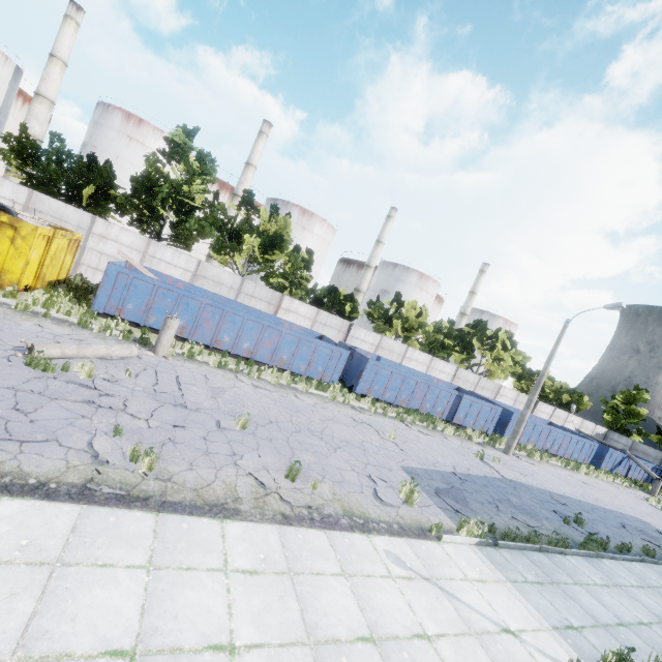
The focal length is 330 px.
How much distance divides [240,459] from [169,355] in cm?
676

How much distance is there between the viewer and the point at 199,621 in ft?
12.6

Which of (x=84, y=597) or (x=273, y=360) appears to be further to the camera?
(x=273, y=360)

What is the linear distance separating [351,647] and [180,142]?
86.0 ft

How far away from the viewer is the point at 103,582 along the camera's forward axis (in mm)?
3836

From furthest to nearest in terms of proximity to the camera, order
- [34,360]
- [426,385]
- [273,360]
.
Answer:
1. [426,385]
2. [273,360]
3. [34,360]

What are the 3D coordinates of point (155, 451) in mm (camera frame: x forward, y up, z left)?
(6055, -2204, 3207)

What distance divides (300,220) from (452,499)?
1898 inches

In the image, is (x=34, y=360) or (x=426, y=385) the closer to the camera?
(x=34, y=360)

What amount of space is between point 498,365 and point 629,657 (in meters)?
33.6

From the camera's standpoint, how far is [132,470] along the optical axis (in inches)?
229

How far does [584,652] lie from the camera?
601 cm

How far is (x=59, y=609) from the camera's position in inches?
134

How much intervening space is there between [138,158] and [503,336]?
163 ft

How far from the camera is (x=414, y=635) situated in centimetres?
486

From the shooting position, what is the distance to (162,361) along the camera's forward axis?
11.7m

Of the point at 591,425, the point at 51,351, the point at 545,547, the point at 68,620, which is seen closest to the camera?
the point at 68,620

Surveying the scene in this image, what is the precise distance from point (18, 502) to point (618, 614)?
1210 centimetres

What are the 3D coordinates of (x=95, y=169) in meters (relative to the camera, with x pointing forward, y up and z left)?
(22.27, 10.89, 15.83)

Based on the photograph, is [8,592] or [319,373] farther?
[319,373]

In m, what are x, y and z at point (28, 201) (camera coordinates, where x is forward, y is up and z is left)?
(17.33, 6.80, 15.84)

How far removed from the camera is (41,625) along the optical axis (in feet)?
10.6

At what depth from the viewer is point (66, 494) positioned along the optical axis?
15.7ft
